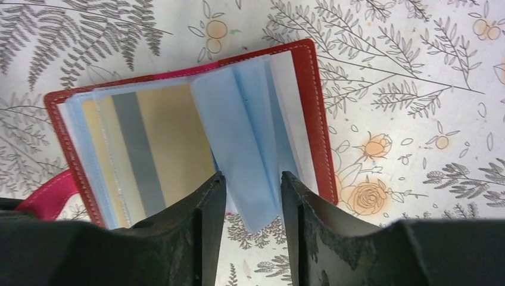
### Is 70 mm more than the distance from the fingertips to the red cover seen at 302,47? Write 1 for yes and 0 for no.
0

